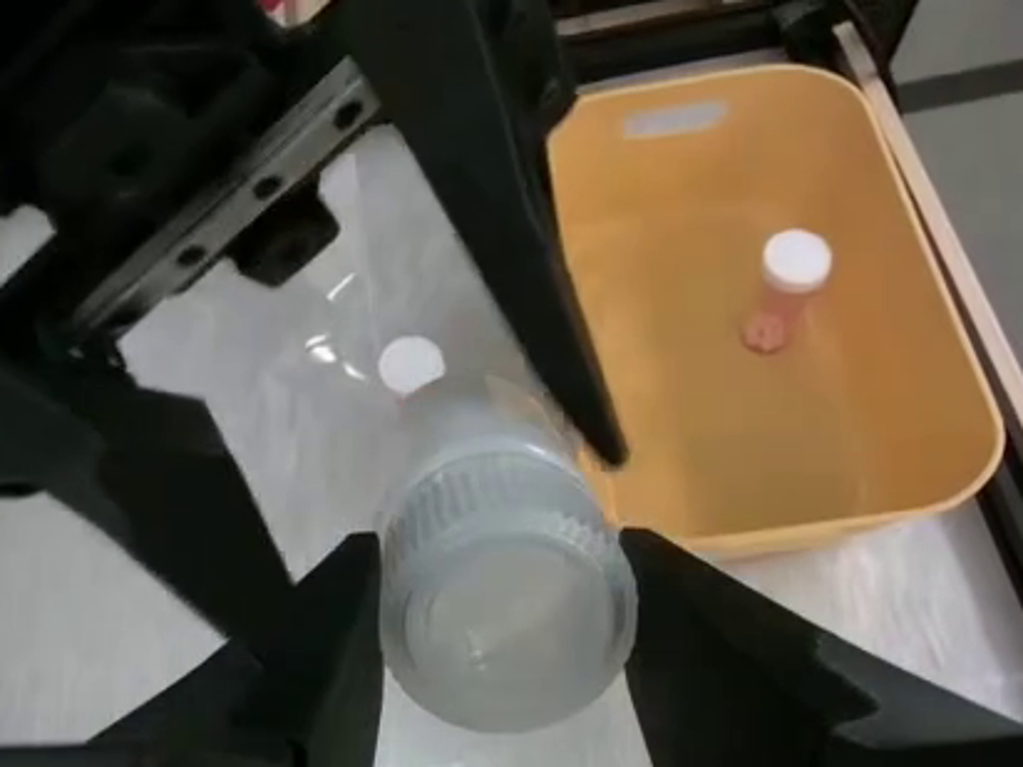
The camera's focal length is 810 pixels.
How broad is the white cap at (795, 251)? Answer in a sentence.
Answer: Edge to edge, the white cap at (795, 251) spans 2.5 cm.
Tell me how far it is between the yellow bin at (823, 440) and the white cap at (795, 251). Answer in a sentence.
Answer: The straight-line distance between the yellow bin at (823, 440) and the white cap at (795, 251) is 8.7 cm.
What's the camera depth reading for the white cap at (795, 251)? Answer in a sentence.
Answer: The distance from the camera to the white cap at (795, 251) comes out to 32.3 cm.
